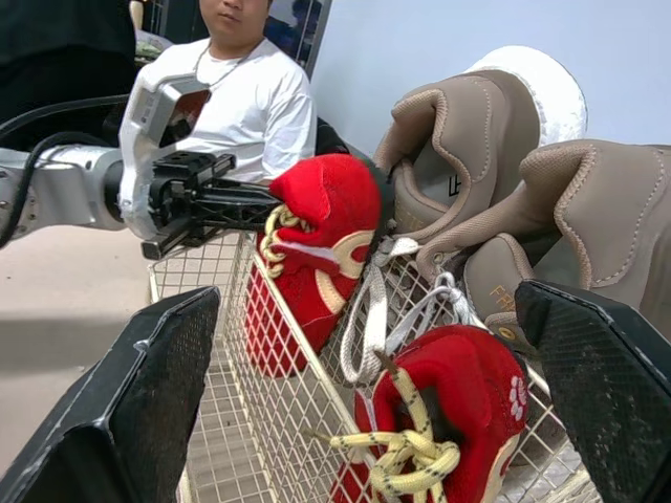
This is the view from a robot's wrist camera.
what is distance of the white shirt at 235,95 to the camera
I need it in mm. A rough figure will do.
Approximately 941 millimetres
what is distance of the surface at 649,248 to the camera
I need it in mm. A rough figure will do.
Approximately 141 millimetres
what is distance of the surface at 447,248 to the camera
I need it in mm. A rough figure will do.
Approximately 211 millimetres
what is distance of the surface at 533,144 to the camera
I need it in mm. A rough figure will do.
Approximately 213 millimetres
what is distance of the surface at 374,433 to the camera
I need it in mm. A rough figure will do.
Approximately 157 millimetres
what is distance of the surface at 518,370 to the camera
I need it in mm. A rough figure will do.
Approximately 163 millimetres
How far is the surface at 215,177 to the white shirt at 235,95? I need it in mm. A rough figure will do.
Approximately 748 millimetres
